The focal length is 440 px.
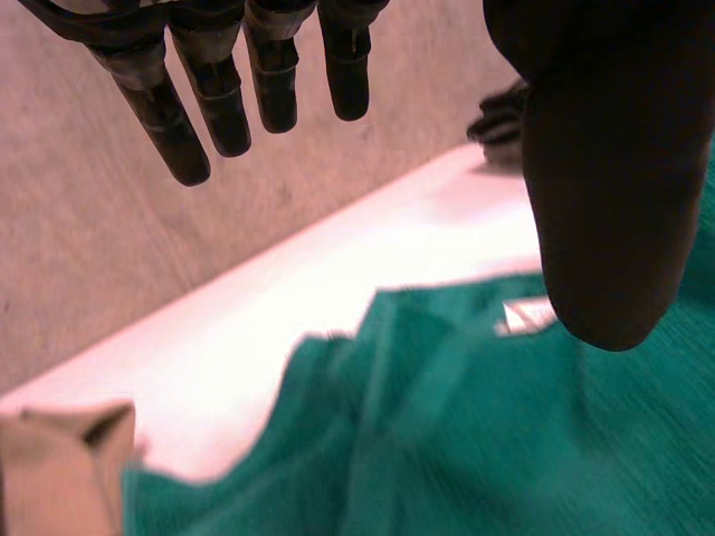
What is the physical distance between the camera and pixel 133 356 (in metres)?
0.530

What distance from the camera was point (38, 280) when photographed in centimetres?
57.5

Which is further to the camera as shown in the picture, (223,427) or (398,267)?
(398,267)

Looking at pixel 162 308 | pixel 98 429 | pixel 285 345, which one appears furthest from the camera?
pixel 162 308

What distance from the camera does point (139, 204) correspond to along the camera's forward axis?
631 millimetres

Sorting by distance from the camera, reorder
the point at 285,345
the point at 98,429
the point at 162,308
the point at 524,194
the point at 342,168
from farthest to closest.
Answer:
the point at 342,168 > the point at 162,308 > the point at 524,194 > the point at 285,345 > the point at 98,429

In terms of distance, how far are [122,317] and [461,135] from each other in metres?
0.768

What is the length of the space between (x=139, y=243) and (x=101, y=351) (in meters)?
0.159

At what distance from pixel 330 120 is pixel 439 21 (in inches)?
13.62

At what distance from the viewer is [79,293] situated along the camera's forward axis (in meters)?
0.604

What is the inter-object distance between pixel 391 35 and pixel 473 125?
1.012 feet

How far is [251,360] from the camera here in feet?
1.358

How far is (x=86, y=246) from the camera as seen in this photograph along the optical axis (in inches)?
23.64

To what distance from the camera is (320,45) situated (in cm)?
75.4

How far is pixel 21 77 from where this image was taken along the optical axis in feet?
1.761

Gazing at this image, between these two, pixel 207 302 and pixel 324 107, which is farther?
pixel 324 107

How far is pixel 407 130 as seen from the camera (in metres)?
0.890

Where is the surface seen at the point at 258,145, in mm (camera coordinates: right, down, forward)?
(-164, -208, 721)

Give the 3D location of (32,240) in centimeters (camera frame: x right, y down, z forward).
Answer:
(-42.4, -4.1, 56.5)

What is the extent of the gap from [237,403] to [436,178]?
55.5 cm

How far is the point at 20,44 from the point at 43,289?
1.005 feet

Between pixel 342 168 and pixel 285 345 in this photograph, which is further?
pixel 342 168

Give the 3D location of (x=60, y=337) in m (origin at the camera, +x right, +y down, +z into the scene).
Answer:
(-0.409, 0.091, 0.598)
